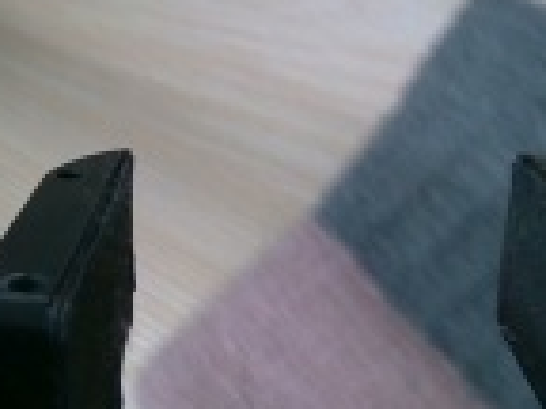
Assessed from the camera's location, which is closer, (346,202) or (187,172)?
(346,202)

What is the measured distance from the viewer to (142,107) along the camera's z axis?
0.22m

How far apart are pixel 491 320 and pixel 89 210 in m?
0.09

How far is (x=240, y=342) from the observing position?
0.16 m

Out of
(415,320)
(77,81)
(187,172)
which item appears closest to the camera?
(415,320)

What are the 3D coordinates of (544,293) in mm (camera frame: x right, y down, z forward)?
(29, 10, 92)

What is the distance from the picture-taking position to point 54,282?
71 mm

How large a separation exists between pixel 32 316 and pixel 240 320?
9.9cm

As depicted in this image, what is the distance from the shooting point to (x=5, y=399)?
0.231 ft

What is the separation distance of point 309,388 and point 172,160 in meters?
0.07

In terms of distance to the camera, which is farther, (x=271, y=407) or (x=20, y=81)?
(x=20, y=81)

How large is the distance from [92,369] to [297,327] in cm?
8.6

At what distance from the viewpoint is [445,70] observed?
175 mm

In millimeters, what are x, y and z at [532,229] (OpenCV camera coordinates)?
(29, 3, 94)

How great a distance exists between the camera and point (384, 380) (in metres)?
0.15

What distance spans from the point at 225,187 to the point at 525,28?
7.7 centimetres

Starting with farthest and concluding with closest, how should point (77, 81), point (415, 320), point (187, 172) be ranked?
1. point (77, 81)
2. point (187, 172)
3. point (415, 320)

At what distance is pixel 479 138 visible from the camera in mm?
166

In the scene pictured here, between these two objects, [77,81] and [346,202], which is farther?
[77,81]

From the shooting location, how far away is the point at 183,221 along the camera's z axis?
201 mm

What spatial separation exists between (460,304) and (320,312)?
26 mm

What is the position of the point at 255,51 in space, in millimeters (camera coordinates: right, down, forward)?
(-4, -39, 207)

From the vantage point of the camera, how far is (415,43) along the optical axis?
19.0 cm
